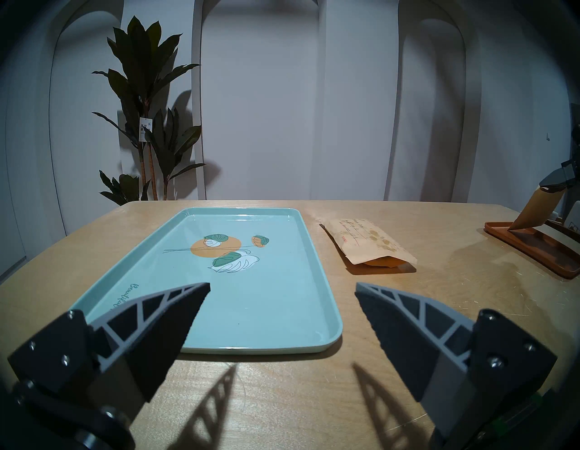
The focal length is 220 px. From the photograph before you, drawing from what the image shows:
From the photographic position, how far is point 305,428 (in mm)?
108

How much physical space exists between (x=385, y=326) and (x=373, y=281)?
0.592 ft

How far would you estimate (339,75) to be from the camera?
1287mm

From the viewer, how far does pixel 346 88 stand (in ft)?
4.33

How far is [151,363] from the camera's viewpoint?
65 mm

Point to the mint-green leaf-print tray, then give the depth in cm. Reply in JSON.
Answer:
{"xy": [267, 298], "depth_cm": 21.4}

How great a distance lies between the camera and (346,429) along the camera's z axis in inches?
4.21

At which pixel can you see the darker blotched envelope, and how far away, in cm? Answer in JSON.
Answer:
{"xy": [367, 244], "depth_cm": 28.8}

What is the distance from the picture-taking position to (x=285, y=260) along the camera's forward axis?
28.2 centimetres

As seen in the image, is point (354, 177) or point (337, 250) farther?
point (354, 177)

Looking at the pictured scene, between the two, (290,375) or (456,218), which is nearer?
(290,375)

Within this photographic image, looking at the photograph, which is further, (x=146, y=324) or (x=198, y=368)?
(x=198, y=368)

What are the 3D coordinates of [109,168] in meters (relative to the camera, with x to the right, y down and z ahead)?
(-1.302, -0.404, 1.454)

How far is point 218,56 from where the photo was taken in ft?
4.34

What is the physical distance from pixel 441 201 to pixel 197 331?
2258 mm

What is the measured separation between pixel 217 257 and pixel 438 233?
398mm

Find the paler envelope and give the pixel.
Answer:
(530, 214)

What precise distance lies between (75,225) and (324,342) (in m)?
2.27

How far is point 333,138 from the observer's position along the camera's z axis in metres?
1.42

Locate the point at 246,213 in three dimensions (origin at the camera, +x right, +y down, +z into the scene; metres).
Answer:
(-0.082, -0.022, 0.455)
